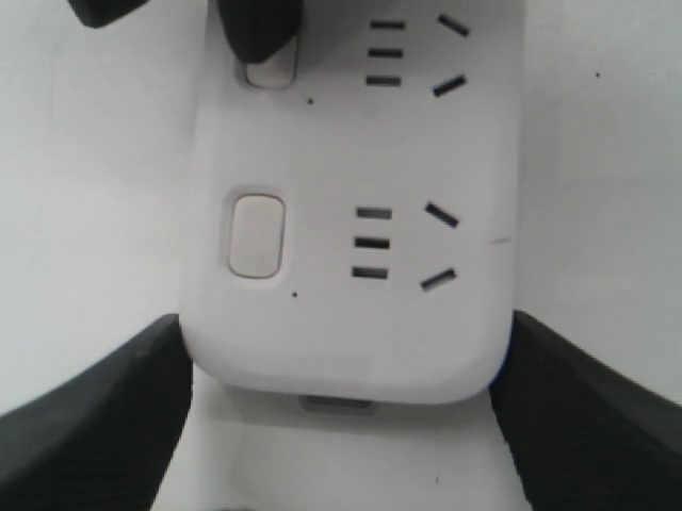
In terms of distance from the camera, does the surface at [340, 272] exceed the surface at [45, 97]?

Nope.

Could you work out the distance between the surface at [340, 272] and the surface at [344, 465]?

0.056 meters

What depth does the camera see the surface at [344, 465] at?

Roughly 0.134 meters.

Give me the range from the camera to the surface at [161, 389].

Looks like 0.101 meters.

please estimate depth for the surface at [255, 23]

0.107 meters.

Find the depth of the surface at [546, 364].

The camera is 0.094 meters from the surface at [546, 364].

